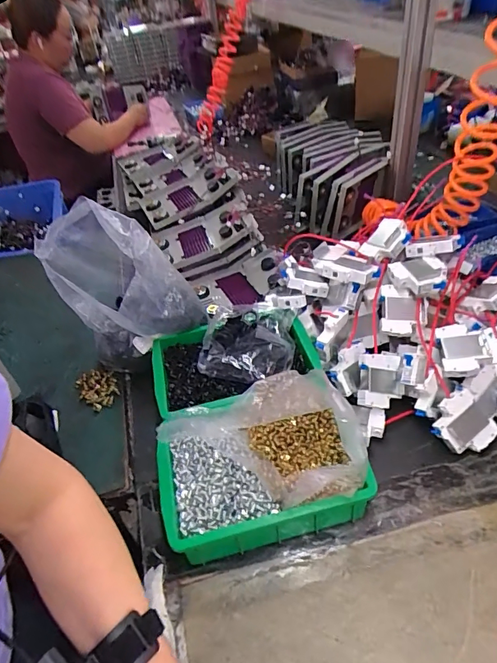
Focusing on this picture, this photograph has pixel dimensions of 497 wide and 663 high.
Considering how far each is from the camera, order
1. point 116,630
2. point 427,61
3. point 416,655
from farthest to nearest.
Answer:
point 427,61 > point 416,655 > point 116,630

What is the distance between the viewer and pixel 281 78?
173.1cm

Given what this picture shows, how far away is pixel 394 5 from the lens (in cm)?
104.7

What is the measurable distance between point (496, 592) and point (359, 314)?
0.408 meters

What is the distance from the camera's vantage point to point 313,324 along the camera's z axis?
740mm

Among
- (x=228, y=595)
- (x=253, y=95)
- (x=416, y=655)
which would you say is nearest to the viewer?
(x=416, y=655)

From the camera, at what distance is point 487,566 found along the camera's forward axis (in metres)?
0.493

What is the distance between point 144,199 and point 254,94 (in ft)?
2.876

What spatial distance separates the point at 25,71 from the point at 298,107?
104.6 centimetres

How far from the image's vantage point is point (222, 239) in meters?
0.918

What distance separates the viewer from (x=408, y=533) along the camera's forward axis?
52.8cm

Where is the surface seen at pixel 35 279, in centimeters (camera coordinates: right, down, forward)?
(-50.1, -12.2, 101.6)

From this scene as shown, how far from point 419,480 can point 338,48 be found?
1526mm

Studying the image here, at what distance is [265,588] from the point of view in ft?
1.640

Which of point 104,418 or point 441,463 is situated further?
point 104,418

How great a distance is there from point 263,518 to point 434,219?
2.217 feet

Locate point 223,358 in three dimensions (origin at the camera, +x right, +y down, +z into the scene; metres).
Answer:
(-0.038, 0.041, 0.663)

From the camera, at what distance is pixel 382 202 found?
3.142 feet

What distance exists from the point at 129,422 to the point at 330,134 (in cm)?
86.7

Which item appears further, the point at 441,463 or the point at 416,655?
the point at 441,463

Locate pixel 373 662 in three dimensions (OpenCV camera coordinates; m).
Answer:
(0.127, 0.336, 0.438)

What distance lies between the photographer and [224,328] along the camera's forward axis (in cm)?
72.0
